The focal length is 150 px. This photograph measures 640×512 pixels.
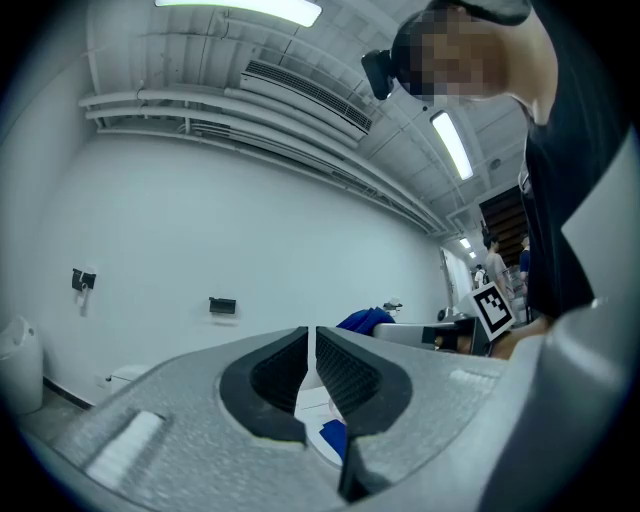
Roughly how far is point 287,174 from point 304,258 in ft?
3.235

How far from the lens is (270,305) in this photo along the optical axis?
1070mm

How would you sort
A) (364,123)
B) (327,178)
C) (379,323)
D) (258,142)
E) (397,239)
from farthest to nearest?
1. (397,239)
2. (327,178)
3. (258,142)
4. (364,123)
5. (379,323)

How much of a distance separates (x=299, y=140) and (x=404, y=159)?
1.480 m

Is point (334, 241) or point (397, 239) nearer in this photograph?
point (334, 241)

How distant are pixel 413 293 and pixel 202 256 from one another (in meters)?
2.660

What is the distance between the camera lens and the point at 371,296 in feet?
5.262

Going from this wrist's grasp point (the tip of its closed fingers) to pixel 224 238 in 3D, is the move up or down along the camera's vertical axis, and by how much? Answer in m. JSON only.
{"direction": "up", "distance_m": 0.168}

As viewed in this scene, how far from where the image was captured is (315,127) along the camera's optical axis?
3.918 feet

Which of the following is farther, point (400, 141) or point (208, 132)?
point (400, 141)

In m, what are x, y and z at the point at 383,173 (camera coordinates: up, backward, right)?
(0.972, -1.622, 0.815)

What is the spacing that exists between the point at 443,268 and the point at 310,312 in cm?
383.4

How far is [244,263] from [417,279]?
8.481ft

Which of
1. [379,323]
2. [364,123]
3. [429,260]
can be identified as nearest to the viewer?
[379,323]

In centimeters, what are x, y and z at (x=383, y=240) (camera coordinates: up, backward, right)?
(18.9, -207.8, 97.3)

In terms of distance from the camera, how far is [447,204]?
2.485m

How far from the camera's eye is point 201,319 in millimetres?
807

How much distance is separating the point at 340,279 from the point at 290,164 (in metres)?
1.327

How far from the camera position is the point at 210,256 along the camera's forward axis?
0.963m

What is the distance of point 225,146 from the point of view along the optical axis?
1172 mm

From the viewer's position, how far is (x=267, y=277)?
1128 millimetres

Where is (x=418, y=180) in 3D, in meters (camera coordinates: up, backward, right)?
(1.197, -2.058, 1.671)

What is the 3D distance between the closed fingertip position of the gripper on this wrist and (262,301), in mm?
1066

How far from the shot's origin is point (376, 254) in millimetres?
1884

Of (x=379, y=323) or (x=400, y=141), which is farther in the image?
(x=400, y=141)

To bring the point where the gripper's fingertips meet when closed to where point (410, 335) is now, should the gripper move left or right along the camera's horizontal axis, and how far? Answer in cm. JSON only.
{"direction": "right", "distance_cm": 10.3}

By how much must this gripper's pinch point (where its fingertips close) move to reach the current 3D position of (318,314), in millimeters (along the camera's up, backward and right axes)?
(-465, -1120, 11)
